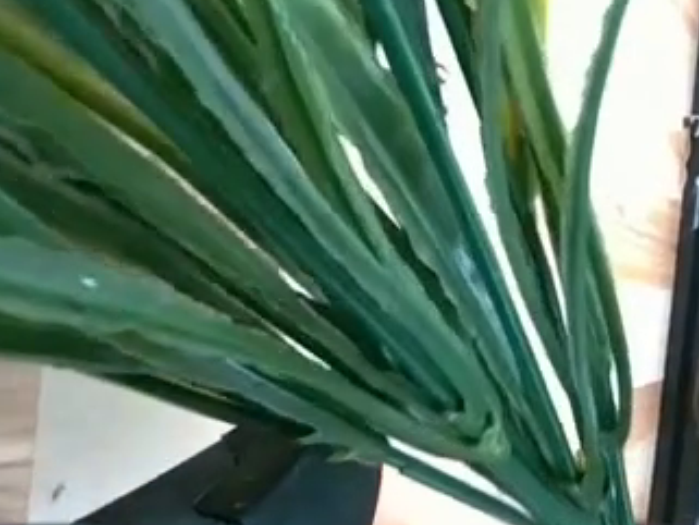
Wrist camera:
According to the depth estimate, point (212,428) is 13cm from the camera.
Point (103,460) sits 11cm from the camera.
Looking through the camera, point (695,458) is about 32cm away.
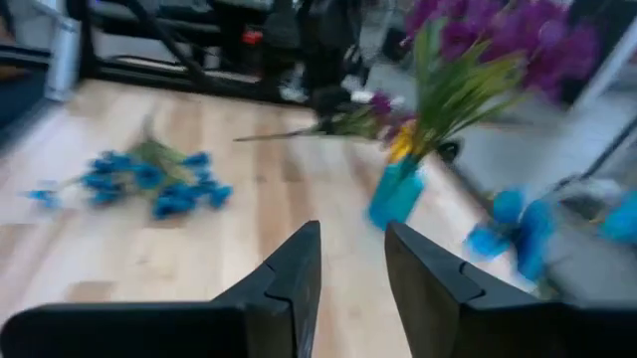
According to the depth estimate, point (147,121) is 56cm from the camera.
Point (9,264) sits 30cm from the camera.
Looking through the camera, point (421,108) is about 38cm away.
